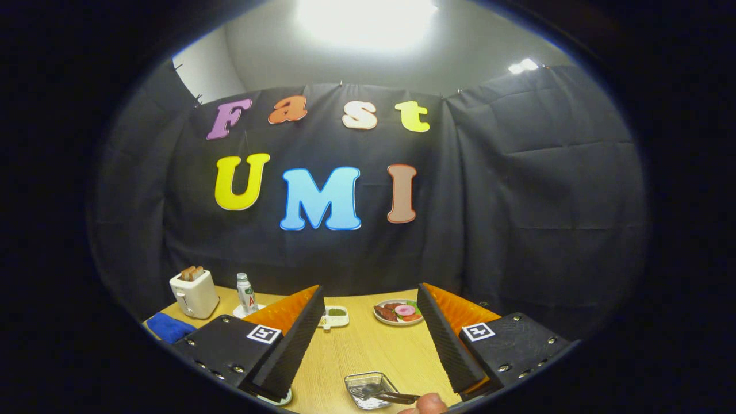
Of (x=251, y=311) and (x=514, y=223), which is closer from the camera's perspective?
(x=251, y=311)

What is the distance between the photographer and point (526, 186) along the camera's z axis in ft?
2.057

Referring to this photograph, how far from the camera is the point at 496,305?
0.667m

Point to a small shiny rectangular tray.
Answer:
(368, 388)

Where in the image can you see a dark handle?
[394,397]

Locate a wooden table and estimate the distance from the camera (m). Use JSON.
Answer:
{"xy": [368, 345], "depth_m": 0.445}

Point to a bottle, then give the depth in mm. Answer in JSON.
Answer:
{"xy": [246, 292], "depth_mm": 517}

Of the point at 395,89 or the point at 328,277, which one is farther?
the point at 395,89

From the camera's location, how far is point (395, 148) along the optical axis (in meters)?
0.940

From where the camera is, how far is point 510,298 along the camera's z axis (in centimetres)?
61.6

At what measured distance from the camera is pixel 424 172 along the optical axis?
0.968 metres

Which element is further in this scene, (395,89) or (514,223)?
(395,89)

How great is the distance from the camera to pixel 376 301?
2.626ft

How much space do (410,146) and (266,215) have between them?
0.843 m

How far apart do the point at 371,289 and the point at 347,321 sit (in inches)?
12.31

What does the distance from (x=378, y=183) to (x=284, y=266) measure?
2.144 ft

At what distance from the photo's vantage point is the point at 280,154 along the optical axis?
816mm

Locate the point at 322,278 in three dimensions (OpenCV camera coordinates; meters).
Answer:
(-0.241, 0.353, 0.836)

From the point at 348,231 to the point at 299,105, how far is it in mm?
861

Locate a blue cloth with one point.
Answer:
(168, 328)

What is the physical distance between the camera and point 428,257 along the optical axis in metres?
0.944

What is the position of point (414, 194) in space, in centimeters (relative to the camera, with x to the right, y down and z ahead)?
(21.5, -11.7, 95.1)

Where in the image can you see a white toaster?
(194,293)
